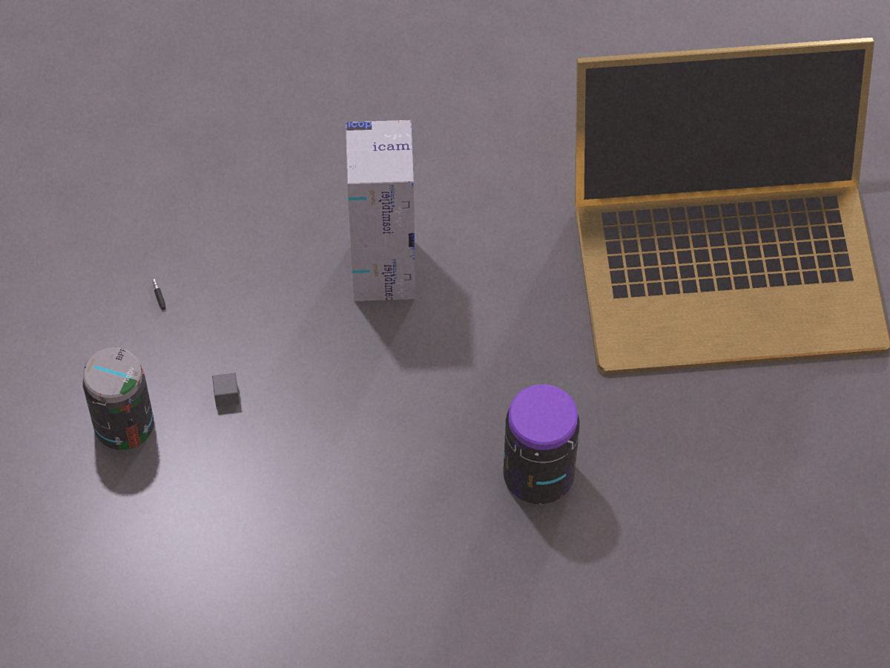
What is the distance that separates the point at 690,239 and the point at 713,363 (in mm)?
156

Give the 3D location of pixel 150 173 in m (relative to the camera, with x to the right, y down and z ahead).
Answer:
(-0.330, -0.180, 2.737)

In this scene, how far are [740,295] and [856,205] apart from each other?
179 mm

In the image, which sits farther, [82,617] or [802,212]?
[802,212]

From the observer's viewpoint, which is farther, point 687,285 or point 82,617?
point 687,285

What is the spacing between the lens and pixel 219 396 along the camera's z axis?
8.419 feet

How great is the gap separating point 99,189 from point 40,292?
14.5 cm

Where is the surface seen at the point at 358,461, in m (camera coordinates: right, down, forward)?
(-0.090, 0.133, 2.551)

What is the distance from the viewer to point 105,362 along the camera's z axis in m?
2.479

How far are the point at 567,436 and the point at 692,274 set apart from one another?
32.4 cm

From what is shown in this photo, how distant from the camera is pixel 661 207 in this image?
2700mm

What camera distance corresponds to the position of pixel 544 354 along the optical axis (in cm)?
261.8

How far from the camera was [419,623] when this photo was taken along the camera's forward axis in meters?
2.458

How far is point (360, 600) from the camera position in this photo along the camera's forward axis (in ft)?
8.104

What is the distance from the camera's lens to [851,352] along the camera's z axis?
2.610 metres

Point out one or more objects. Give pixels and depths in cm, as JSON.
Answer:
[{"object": "box", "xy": [381, 209], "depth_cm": 249.9}]

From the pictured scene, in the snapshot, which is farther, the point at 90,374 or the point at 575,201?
the point at 575,201

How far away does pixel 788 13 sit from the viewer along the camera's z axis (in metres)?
2.854
